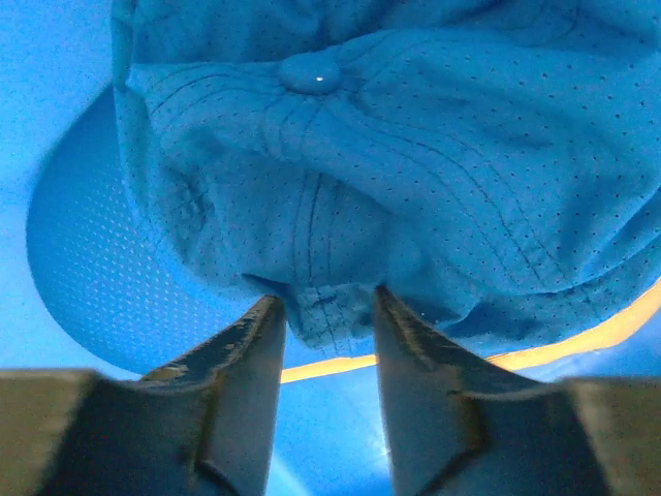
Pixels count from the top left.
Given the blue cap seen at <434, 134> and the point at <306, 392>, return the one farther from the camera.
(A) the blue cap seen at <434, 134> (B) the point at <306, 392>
B
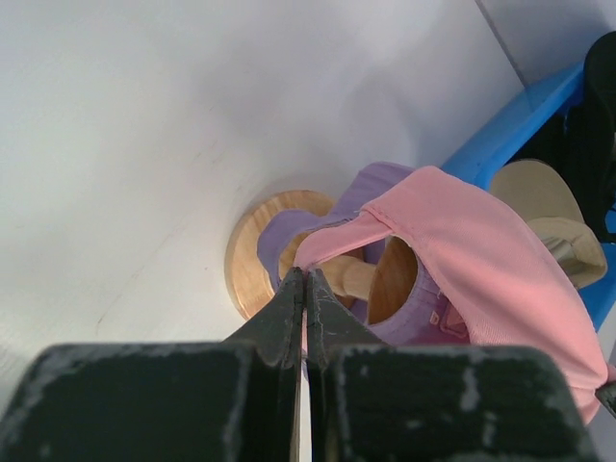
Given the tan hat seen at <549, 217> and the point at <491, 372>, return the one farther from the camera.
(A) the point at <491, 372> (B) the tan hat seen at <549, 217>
B
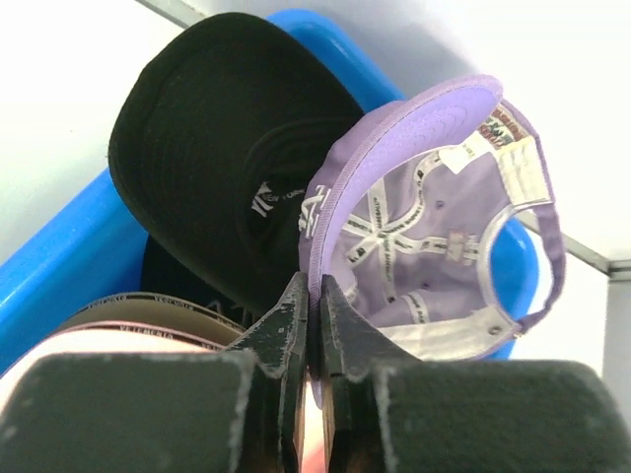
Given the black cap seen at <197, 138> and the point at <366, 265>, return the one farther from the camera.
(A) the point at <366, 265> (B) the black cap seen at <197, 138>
A
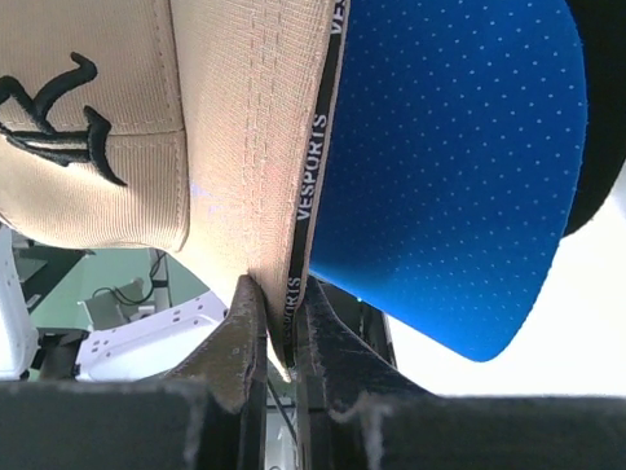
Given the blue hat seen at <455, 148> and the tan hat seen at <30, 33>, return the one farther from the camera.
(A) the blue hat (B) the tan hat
B
